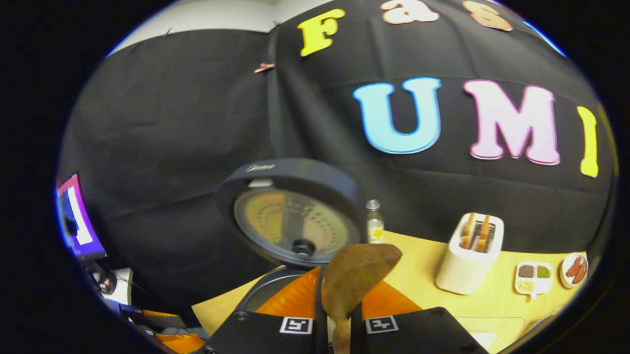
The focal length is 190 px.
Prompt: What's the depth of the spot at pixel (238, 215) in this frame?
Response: 11.7 inches

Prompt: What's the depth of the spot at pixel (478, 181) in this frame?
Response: 17.7 inches

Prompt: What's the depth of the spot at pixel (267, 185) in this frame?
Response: 8.2 inches

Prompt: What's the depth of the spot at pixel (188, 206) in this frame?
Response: 34.1 inches

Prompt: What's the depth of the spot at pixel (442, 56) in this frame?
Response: 15.5 inches

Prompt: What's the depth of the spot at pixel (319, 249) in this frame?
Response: 12.4 inches

